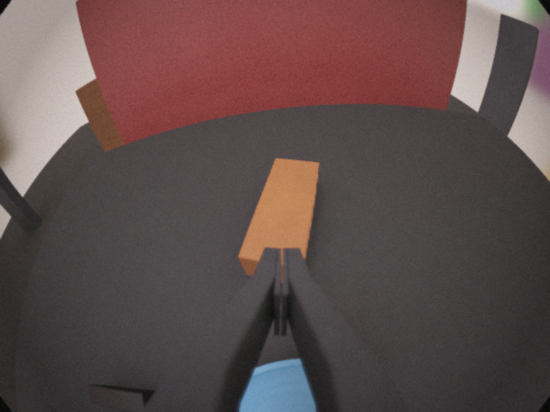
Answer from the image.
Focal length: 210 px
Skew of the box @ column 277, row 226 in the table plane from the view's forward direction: 18 deg
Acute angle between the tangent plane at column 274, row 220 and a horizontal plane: 0 deg
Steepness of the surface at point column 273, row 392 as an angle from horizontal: 17 deg
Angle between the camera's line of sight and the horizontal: 49 deg
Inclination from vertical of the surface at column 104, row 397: 90 deg
